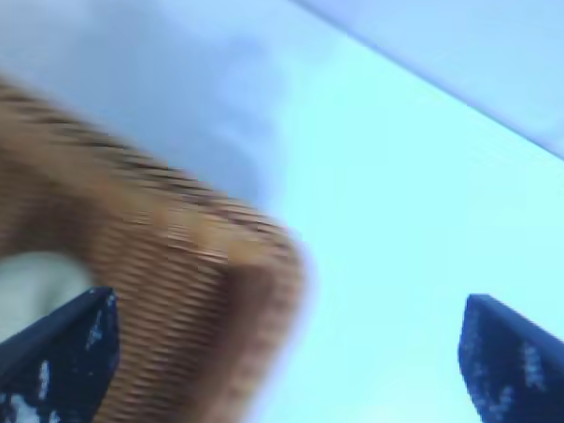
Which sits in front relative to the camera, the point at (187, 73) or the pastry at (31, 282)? pastry at (31, 282)
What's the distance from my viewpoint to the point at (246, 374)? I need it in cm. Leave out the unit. 24.7
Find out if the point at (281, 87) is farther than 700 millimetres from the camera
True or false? false
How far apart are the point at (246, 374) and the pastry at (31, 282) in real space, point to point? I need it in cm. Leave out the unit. 12.8
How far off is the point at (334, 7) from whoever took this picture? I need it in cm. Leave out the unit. 31.6
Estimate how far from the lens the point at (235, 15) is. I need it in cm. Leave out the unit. 32.2
